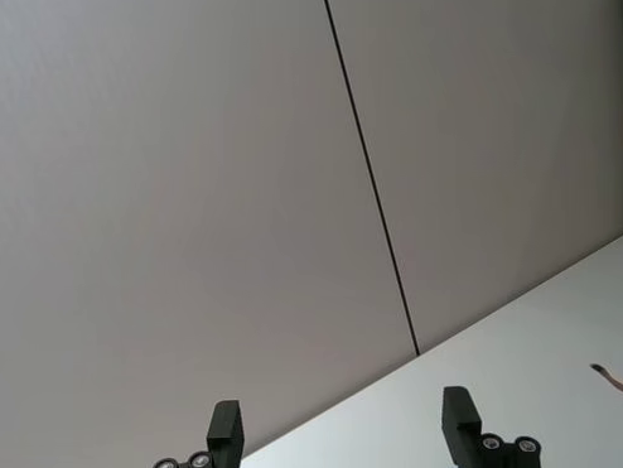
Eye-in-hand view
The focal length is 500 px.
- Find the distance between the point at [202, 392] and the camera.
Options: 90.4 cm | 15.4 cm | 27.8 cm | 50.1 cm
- 50.1 cm
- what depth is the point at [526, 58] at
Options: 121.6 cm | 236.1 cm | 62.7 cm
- 62.7 cm
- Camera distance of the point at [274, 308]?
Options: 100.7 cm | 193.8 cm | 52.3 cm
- 52.3 cm
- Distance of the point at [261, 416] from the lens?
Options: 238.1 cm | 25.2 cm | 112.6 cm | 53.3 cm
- 53.3 cm
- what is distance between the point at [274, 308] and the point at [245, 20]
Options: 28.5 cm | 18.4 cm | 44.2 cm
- 28.5 cm
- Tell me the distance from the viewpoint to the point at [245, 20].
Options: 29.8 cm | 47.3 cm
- 47.3 cm
